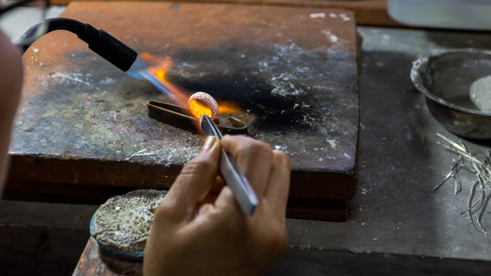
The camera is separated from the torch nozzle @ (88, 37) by 34 centimetres.
